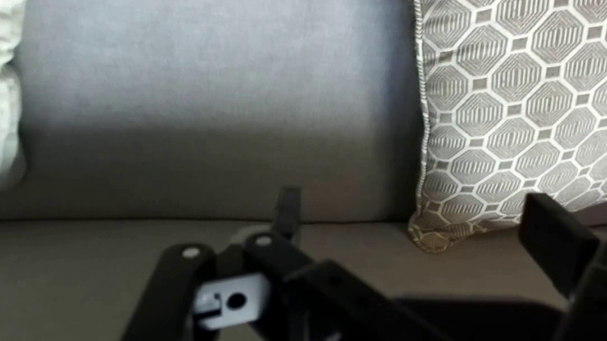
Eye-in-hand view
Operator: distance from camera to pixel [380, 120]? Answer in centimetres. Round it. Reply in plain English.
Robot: From the lens, pixel [380, 120] is about 49 cm away.
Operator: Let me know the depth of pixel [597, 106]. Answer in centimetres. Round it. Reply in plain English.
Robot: Pixel [597, 106] has a depth from the camera of 39 cm.
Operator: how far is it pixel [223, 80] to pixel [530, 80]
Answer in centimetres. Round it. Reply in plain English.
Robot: The segment joining pixel [223, 80] and pixel [530, 80] has a length of 31 cm.
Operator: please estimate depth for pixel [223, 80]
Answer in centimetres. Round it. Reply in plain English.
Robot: The camera's distance to pixel [223, 80] comes out to 44 cm.
